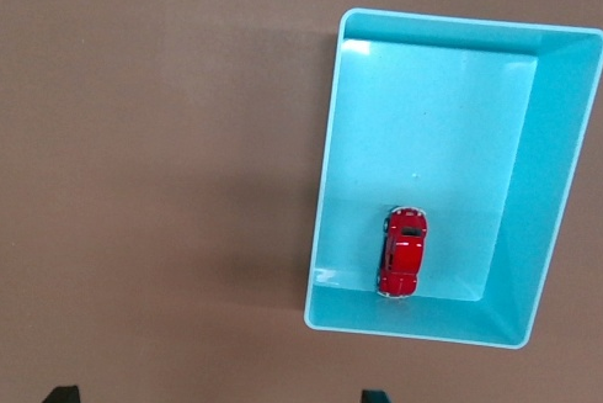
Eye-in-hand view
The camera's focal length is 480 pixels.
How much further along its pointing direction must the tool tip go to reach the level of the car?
386 millimetres

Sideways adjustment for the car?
right by 186 millimetres

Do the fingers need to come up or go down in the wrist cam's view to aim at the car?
up

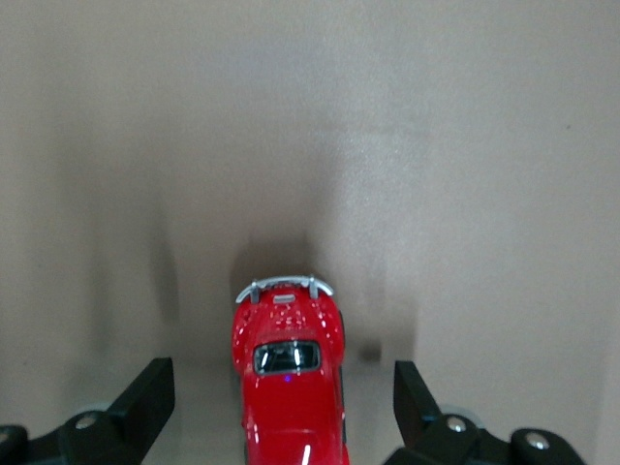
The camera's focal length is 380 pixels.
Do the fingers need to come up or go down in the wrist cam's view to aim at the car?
up

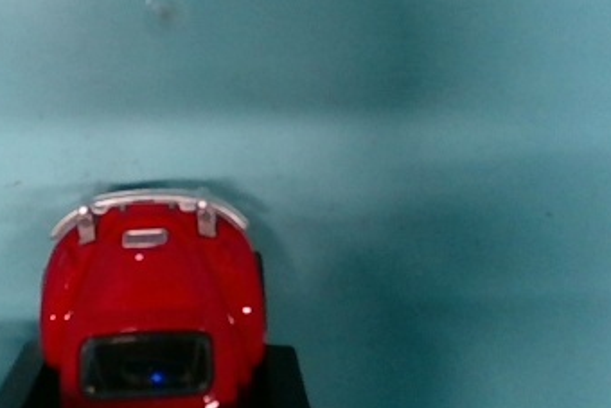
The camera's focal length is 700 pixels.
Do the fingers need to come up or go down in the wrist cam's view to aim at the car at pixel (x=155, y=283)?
up

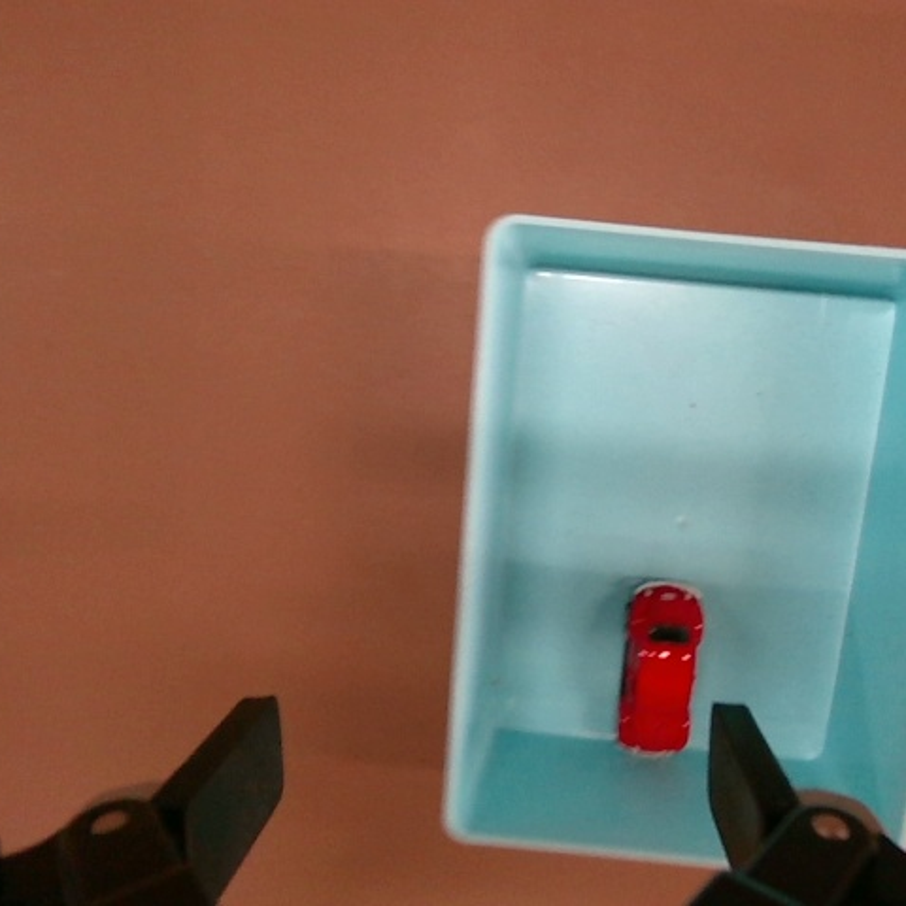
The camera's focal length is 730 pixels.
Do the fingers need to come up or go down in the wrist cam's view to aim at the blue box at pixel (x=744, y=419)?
up

